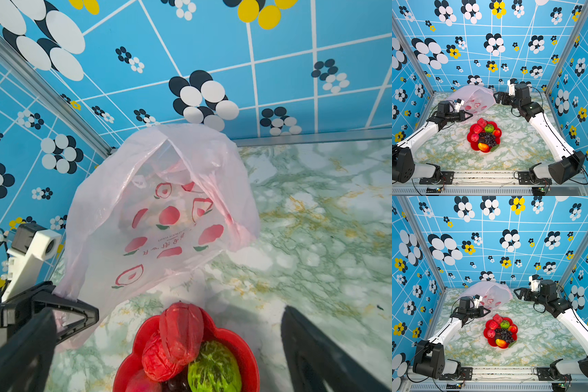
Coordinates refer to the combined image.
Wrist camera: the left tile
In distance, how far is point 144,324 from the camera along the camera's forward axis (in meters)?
0.41

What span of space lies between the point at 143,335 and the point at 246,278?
0.21 metres

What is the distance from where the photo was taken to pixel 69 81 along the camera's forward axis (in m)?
0.61

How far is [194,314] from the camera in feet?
1.18

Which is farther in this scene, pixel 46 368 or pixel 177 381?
pixel 177 381

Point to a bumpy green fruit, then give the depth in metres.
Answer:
(213, 376), 0.314 metres

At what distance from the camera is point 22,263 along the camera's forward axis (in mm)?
262

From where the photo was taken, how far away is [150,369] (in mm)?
354

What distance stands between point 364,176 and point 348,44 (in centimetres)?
20.2

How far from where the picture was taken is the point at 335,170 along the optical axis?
1.498 ft

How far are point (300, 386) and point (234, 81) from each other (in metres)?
0.49

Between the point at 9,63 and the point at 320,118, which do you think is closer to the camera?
the point at 320,118

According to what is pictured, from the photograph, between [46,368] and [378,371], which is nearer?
[46,368]

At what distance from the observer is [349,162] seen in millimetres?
454

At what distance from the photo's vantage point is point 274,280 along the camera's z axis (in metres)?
0.41

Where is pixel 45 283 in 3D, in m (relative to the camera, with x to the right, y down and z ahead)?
(-0.222, 0.121, 0.314)

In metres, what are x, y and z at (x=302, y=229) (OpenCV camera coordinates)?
(0.183, 0.055, 0.430)

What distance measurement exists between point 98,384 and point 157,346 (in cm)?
20.4
